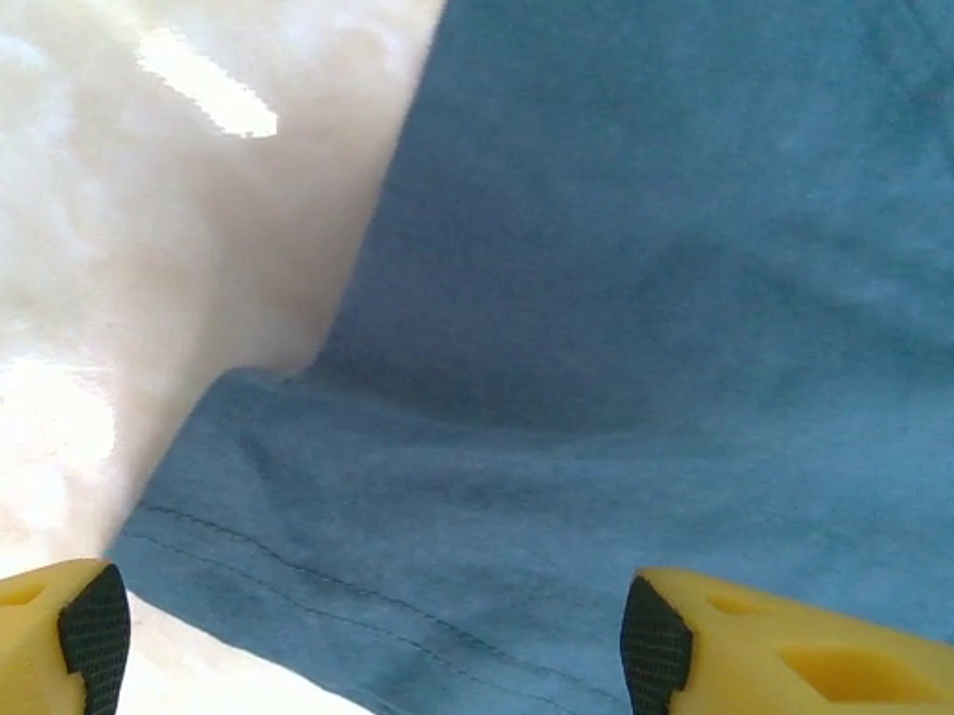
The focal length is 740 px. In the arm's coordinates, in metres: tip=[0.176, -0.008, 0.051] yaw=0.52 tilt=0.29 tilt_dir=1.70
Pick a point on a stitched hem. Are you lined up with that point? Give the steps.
Stitched hem: at (402, 605)
Going straight down, the gripper lands at: (347, 474)
Offset right in the picture ≈ 0.011 m
Offset up in the picture ≈ -0.027 m
Picture right, in the arm's axes = (cos(yaw), sin(yaw)) = (cos(0.52), sin(0.52)) = (0.868, 0.497)
Picture up, in the arm's axes = (-sin(yaw), cos(yaw)) = (-0.497, 0.868)
Move = offset right × picture right + offset up × picture up = 0.011 × (0.868, 0.497) + (-0.027) × (-0.497, 0.868) = (0.023, -0.018) m
Goal = tip + move = (0.176, -0.008) + (0.023, -0.018) = (0.199, -0.026) m
Length of the move = √(0.023² + (-0.018)²) = 0.029 m
Lined up (within 0.02 m)? 0.029 ≥ 0.02, so no
